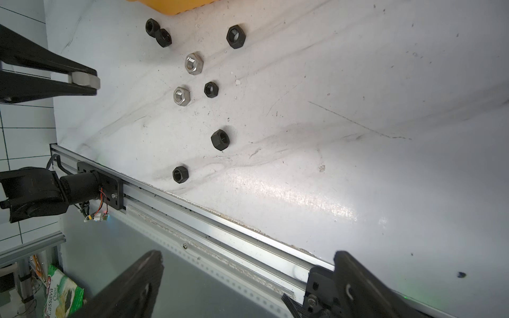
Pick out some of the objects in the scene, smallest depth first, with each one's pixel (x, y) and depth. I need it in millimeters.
1. black hex nut: [236, 37], 226 mm
2. black hex nut: [220, 139], 233 mm
3. black hex nut: [211, 89], 254 mm
4. black hex nut: [162, 36], 268 mm
5. black hex nut: [152, 26], 289 mm
6. black hex nut: [180, 174], 300 mm
7. green snack bag: [64, 297], 619 mm

